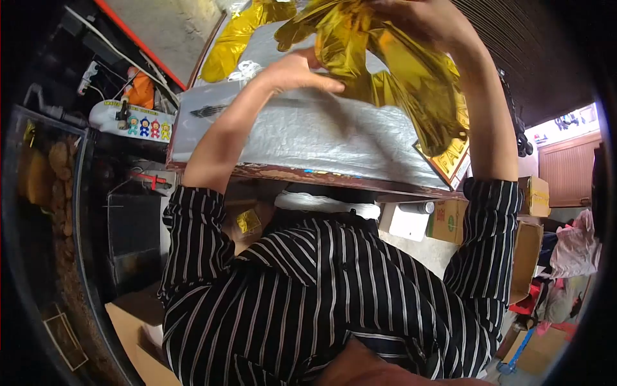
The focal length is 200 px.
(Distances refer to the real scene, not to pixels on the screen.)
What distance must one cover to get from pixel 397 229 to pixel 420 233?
0.547ft

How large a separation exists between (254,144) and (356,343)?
17.24 inches

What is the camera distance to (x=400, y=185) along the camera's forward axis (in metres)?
0.429

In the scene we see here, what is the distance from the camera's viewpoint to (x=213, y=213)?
274 millimetres

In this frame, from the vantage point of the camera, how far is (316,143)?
0.452 meters

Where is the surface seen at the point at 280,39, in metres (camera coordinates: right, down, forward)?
(-0.071, -0.469, 0.471)

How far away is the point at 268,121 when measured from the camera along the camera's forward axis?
0.456 metres

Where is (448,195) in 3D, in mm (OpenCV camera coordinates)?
(386, 9, 427)

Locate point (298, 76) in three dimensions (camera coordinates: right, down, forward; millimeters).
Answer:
(-9, -178, 268)

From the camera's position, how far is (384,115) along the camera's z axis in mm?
453

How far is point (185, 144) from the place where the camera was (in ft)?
1.451

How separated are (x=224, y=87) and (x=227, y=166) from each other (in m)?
0.318

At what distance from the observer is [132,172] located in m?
0.975

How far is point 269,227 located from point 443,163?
53.0 centimetres

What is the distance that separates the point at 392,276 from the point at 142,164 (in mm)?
1427

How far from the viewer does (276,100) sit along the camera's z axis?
462mm

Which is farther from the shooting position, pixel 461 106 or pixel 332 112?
pixel 332 112

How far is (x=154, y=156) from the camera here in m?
0.985

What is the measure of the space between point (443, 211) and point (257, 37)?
1.261m
